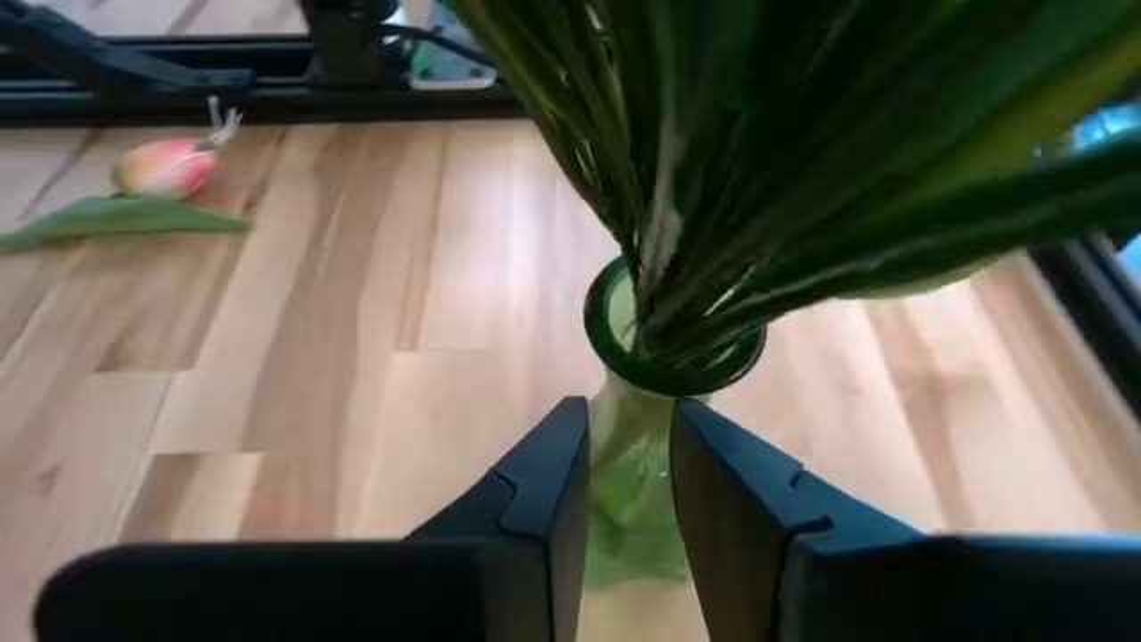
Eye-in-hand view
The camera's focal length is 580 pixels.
Input: Which way, left or right, would the green vase travel in the picture if someone kicked it straight away from the pink bud?
Output: Right
Input: Would a camera move just long enough to touch the pink bud be too short to touch the green vase?
Output: No
Input: From the viewpoint of someone looking out from the camera, is the pink bud on their right or left?
Output: Left
Input: Ranked by vertical place in the image, with rank 1 nearest the top edge, which of the green vase or the pink bud has the lower-numbered rank?
Output: The pink bud
